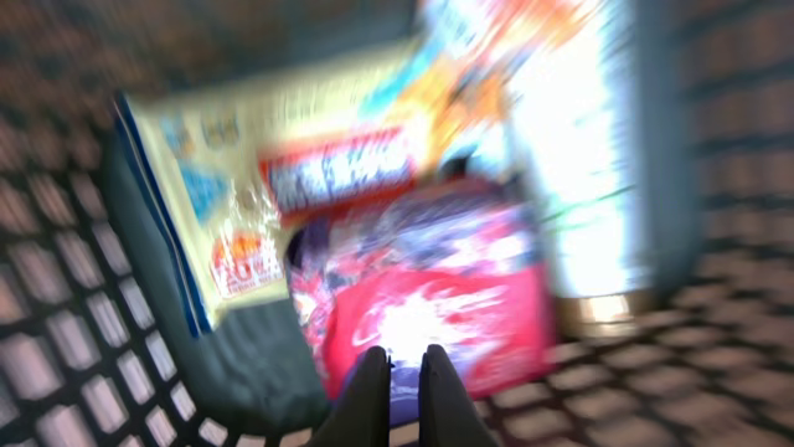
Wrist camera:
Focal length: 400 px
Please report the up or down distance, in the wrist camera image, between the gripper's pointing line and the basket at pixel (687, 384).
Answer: 95 millimeters down
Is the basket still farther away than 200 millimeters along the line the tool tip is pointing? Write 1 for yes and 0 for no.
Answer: 0
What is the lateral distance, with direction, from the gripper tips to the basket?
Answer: 153 millimeters to the right
